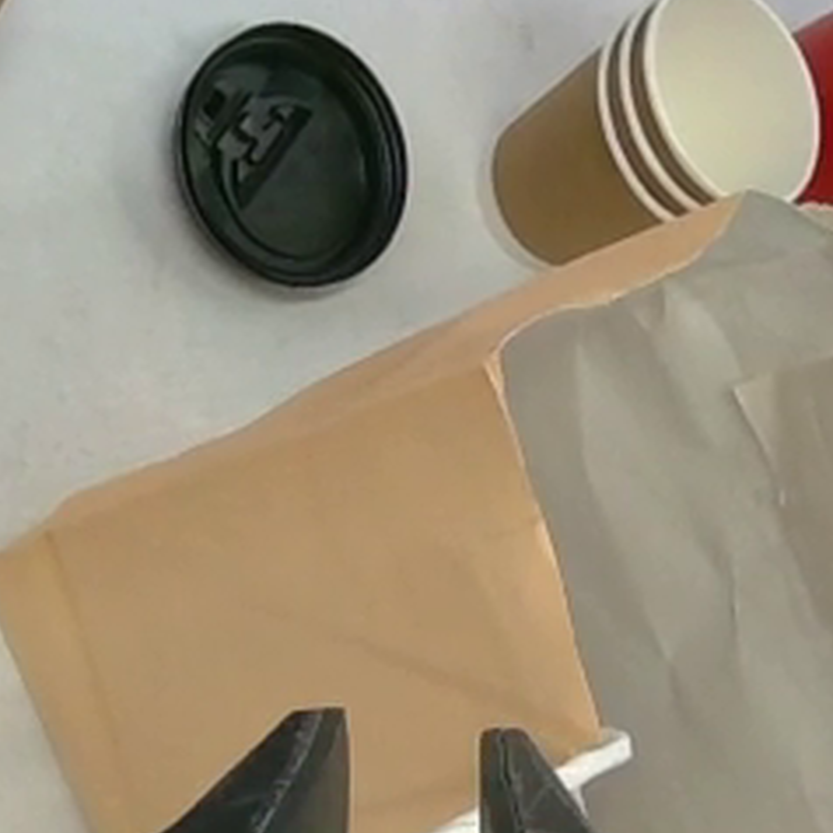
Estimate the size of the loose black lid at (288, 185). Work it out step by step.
Real size ≈ 9.3 cm
Opposite edges: (288, 26), (288, 288)
Size in the image = 288 - 26 = 262 px
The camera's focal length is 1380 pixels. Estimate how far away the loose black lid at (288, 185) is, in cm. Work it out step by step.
Distance from the camera = focal length · real size / size in the image = 1380 · 9.3 / 262 = 49.0 cm
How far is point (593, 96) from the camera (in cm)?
49.5
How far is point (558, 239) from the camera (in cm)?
55.0
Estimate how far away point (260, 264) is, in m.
0.486
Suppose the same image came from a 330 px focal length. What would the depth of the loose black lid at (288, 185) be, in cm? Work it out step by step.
Distance from the camera = focal length · real size / size in the image = 330 · 9.3 / 262 = 11.7 cm
